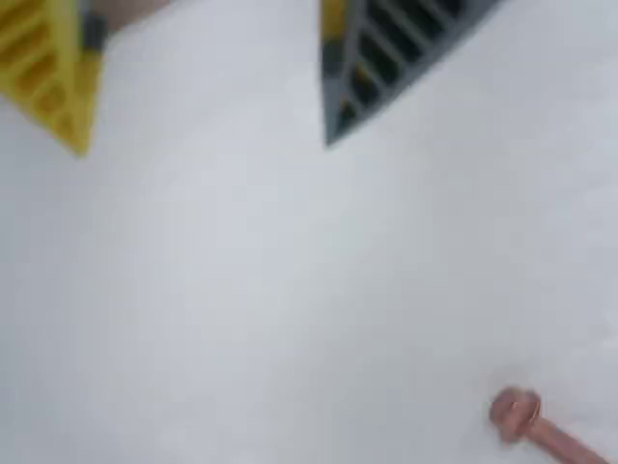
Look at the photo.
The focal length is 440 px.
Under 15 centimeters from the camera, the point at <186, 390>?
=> no
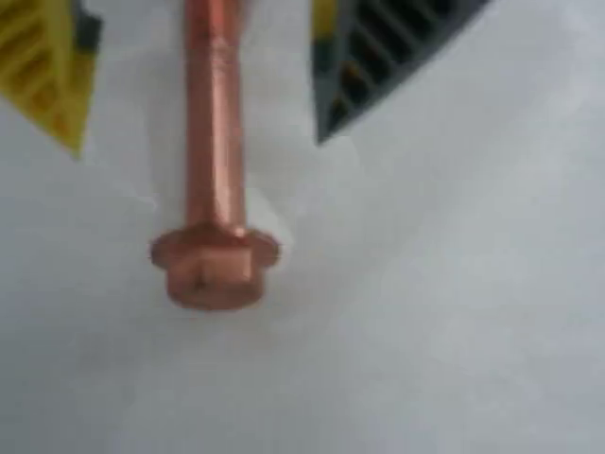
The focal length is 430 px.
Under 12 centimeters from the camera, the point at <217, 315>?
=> no
